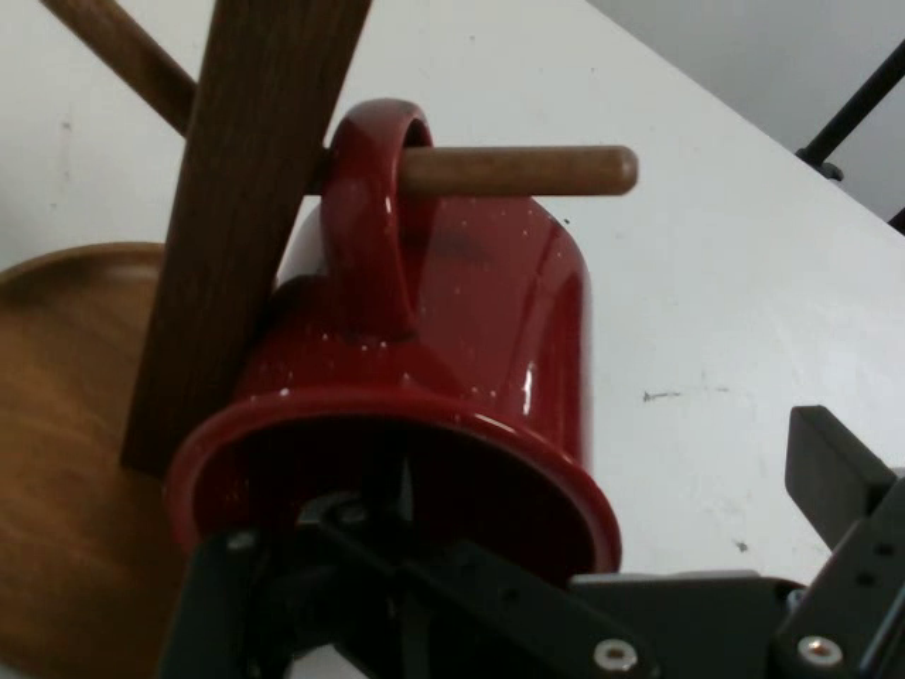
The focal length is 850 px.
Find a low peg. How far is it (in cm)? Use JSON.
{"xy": [516, 173], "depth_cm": 16.1}
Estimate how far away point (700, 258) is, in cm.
46.8
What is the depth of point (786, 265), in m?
0.499
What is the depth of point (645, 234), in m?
0.460
